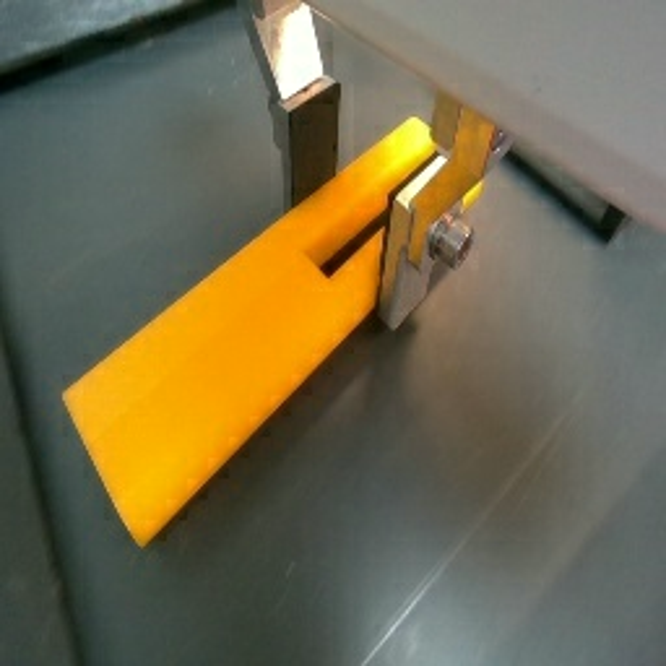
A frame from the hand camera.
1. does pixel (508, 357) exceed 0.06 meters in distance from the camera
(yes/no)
yes
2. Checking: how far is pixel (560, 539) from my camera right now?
0.115 meters
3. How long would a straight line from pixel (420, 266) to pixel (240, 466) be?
0.069 meters
